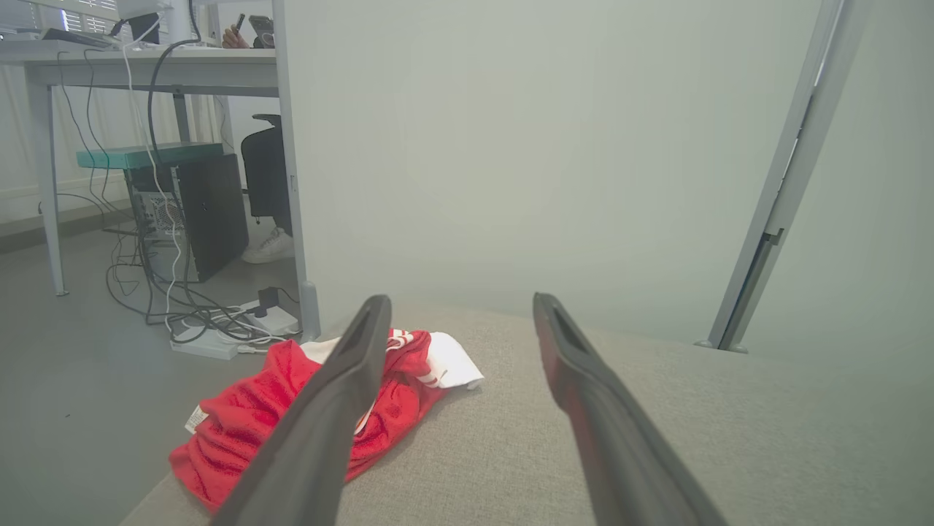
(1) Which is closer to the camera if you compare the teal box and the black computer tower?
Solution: the teal box
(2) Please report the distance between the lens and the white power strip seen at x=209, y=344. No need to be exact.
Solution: 104cm
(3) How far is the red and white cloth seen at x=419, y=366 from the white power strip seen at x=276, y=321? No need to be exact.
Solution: 105cm
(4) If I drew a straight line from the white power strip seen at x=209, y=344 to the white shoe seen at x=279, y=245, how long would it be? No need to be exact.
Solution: 87cm
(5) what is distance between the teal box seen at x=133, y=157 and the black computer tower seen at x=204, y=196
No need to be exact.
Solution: 37cm
